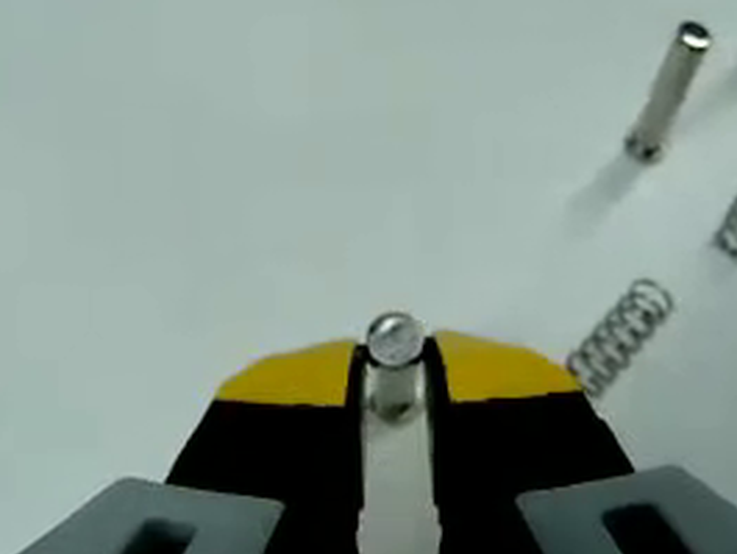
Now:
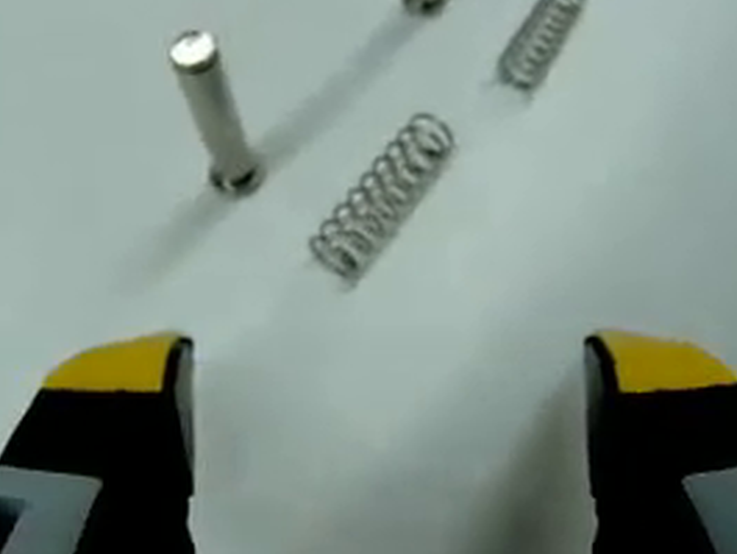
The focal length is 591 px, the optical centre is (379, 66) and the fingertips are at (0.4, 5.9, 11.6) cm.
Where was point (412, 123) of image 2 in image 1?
[635, 289]
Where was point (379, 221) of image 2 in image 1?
[597, 382]
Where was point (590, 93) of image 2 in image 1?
out of view
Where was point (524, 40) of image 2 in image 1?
out of view
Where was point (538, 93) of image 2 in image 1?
out of view
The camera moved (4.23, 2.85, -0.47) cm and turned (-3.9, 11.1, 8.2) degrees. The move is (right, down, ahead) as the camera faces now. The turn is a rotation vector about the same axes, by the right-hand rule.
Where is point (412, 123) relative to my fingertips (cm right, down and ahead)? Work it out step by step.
Same point in image 1: (635, 289)
Lens distortion: too large to triangulate
Estimated depth ≈ 17.6 cm
Right of the camera = (x - centre x) × depth / focal length = (412 - 379) × 17.6 / 591 = 1.0 cm
Down from the camera = (y - centre y) × depth / focal length = (123 - 66) × 17.6 / 591 = 1.7 cm
Offset = (right, down, depth) - fingertips = (1.0, 1.7, 17.6) - (0.4, 5.9, 11.6) = (0.6, -4.2, 6.0) cm
Would the fingertips close on that exact spot? no
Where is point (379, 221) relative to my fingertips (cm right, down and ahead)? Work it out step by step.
Same point in image 1: (597, 382)
Lens distortion: too large to triangulate
Estimated depth ≈ 16.5 cm
Right of the camera = (x - centre x) × depth / focal length = (379 - 379) × 16.5 / 591 = 0.0 cm
Down from the camera = (y - centre y) × depth / focal length = (221 - 66) × 16.5 / 591 = 4.3 cm
Offset = (right, down, depth) - fingertips = (0.0, 4.3, 16.5) - (0.4, 5.9, 11.6) = (-0.4, -1.6, 4.9) cm
Would the fingertips close on that exact spot? no
